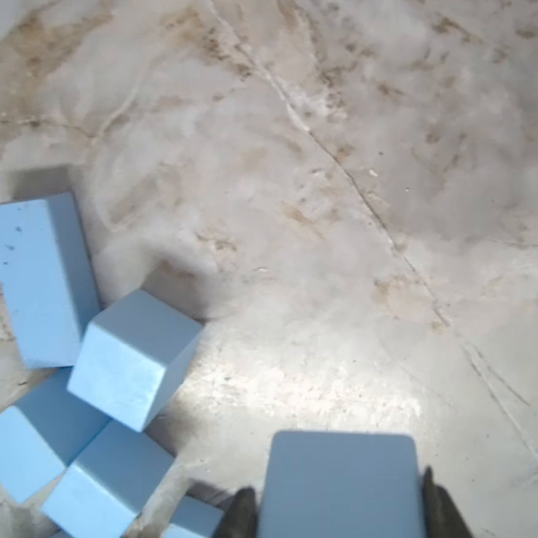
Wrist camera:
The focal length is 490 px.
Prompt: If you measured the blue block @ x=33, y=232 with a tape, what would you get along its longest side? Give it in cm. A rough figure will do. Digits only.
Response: 6

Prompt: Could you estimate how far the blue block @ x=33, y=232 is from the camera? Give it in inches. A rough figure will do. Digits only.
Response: 7

